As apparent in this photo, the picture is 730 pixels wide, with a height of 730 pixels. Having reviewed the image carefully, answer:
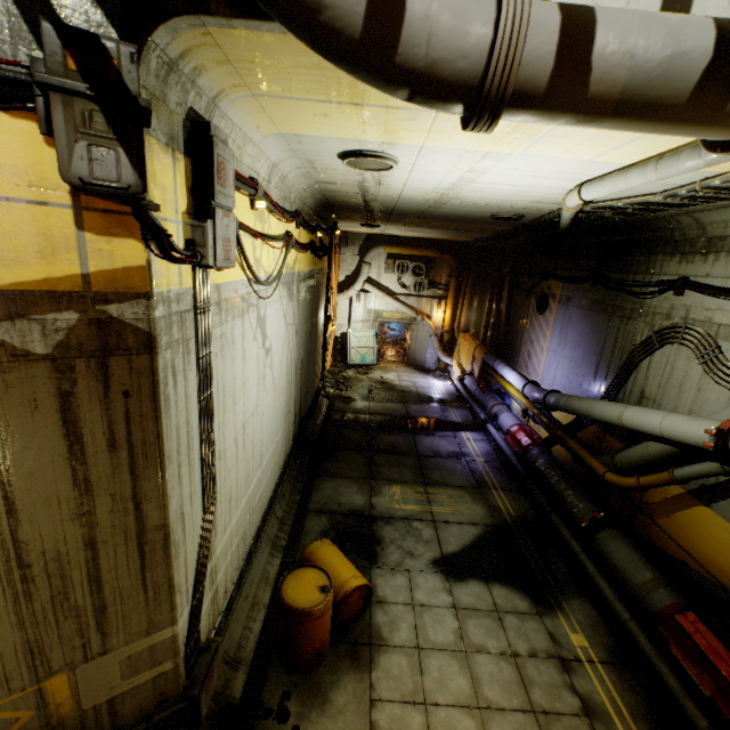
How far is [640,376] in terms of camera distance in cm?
852

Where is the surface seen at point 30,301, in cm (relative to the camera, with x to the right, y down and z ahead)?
(-222, -42, 242)

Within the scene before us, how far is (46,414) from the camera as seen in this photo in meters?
2.63

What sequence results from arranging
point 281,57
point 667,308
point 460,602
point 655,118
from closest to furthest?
1. point 655,118
2. point 281,57
3. point 460,602
4. point 667,308

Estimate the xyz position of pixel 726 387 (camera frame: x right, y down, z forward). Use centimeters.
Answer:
(636, 39, 643)

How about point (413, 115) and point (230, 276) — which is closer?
point (413, 115)

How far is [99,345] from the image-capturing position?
270 cm

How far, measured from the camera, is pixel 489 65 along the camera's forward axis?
1762 mm

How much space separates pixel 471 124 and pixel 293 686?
265 inches

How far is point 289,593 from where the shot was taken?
202 inches

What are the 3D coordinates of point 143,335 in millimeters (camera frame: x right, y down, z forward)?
(-1725, -226, 2838)

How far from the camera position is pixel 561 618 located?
6426mm

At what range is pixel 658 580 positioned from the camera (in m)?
6.45

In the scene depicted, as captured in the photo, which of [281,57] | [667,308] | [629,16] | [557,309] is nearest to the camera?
[629,16]

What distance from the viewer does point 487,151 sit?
176 inches

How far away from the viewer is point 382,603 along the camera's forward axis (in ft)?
21.0

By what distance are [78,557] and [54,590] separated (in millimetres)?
306

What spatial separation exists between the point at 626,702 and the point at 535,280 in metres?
12.5

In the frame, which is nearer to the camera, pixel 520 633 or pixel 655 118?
pixel 655 118

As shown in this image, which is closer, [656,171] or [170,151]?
[170,151]

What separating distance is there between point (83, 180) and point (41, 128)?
422 mm

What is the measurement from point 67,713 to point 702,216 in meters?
11.6

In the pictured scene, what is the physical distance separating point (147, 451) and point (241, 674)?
13.7ft
